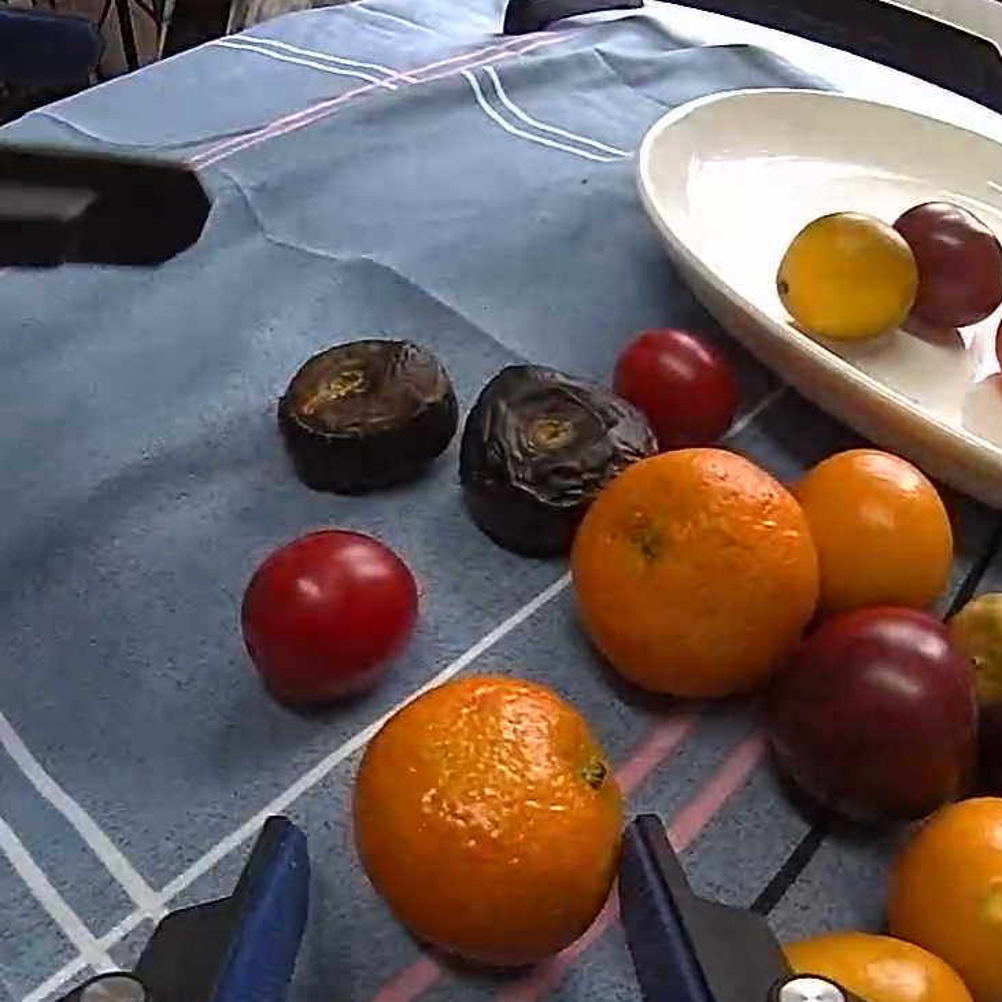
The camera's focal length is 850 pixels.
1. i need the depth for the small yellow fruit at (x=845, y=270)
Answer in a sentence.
The camera sees the small yellow fruit at (x=845, y=270) at a depth of 19.6cm.
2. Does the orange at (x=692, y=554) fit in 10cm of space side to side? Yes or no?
Yes
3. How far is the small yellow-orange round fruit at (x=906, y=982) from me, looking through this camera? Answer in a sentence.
From the viewpoint of this photo, the small yellow-orange round fruit at (x=906, y=982) is 9.4cm away.
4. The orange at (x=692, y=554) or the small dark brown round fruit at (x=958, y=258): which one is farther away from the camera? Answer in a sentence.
Ranking the orange at (x=692, y=554) and the small dark brown round fruit at (x=958, y=258) by depth, the farther comes out as the small dark brown round fruit.
